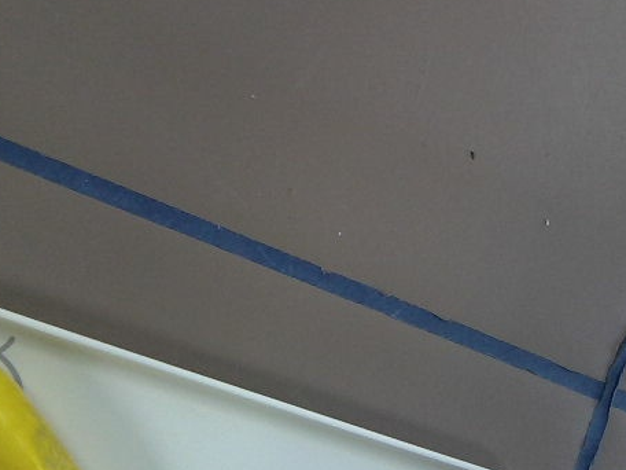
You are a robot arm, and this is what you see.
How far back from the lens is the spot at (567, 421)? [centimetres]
32.5 centimetres from the camera.
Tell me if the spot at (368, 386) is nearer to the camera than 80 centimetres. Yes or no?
Yes.
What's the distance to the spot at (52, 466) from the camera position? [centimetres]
I'd estimate 26.2 centimetres.
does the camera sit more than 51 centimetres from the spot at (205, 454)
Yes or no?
No.
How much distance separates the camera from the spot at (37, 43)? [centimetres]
Depth: 29.4 centimetres.
